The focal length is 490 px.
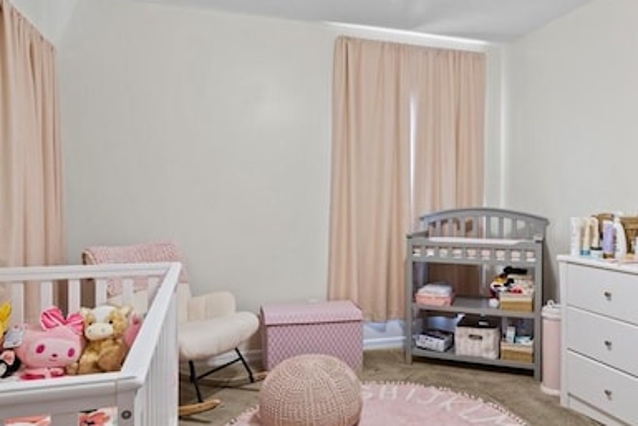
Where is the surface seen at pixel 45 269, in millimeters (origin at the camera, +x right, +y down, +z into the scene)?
(-1131, 236, 2216)

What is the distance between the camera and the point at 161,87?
10.7 feet

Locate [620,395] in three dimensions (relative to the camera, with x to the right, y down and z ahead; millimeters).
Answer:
(1400, 845, 2147)

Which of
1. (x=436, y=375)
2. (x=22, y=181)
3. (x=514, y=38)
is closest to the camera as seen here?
(x=22, y=181)

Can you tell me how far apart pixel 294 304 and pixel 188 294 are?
69cm

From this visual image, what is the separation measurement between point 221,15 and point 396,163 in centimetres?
154

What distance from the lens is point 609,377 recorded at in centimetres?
222

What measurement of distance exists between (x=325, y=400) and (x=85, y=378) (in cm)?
145

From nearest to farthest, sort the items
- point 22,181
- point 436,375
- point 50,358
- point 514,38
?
point 50,358, point 22,181, point 436,375, point 514,38

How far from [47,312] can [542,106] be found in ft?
10.4

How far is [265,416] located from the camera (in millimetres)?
2229

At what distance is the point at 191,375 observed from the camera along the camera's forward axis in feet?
9.57

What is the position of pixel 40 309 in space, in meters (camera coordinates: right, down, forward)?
(-1.29, 0.45, 2.48)

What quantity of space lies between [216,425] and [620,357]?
6.36 feet

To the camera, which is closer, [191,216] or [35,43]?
[35,43]

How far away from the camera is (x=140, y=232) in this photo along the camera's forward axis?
3267 mm

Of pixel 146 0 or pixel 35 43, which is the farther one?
pixel 146 0

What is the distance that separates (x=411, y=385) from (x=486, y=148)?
1950 millimetres

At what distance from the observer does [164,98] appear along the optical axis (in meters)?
3.28

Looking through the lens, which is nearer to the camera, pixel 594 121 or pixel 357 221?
pixel 594 121

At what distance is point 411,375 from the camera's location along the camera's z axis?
302 centimetres

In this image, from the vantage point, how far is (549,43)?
3.29 meters

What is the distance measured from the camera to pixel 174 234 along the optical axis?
3.31 m
